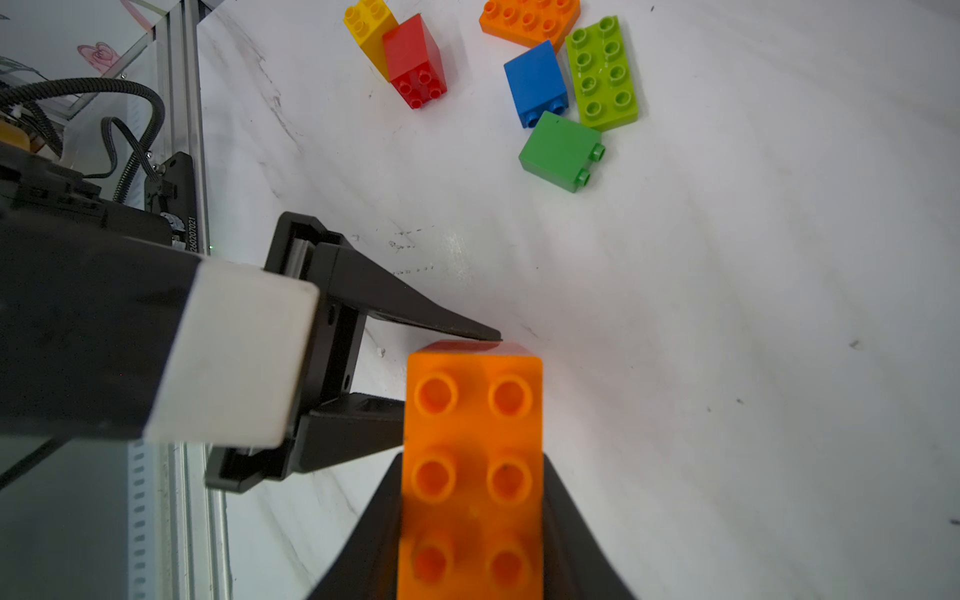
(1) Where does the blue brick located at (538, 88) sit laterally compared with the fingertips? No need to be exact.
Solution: 0.04m to the right, more or less.
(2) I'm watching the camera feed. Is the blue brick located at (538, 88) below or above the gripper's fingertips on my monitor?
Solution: In the image, the blue brick located at (538, 88) is above the gripper's fingertips.
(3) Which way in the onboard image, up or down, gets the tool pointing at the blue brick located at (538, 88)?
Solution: Up, toward the blue brick located at (538, 88).
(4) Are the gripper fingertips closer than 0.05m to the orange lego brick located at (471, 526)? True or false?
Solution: true
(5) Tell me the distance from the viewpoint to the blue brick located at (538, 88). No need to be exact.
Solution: The camera is 0.21m from the blue brick located at (538, 88).
